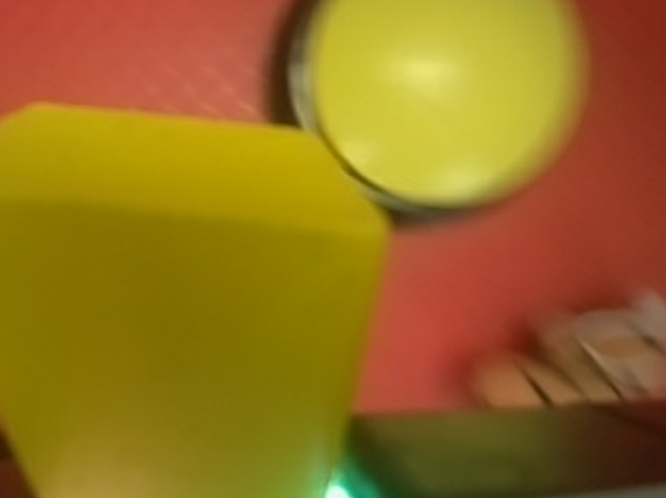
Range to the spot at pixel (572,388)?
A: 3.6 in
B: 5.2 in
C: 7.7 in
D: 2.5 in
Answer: C
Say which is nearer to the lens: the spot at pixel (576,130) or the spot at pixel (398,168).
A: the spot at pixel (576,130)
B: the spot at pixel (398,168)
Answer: B
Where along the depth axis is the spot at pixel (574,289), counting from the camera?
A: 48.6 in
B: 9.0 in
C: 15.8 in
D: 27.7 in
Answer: B
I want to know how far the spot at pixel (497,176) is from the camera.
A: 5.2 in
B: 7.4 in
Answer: B
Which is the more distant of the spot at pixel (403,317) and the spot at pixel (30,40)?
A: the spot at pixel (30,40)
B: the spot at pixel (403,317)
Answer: B
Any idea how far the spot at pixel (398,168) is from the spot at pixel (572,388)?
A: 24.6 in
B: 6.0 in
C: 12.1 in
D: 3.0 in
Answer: D
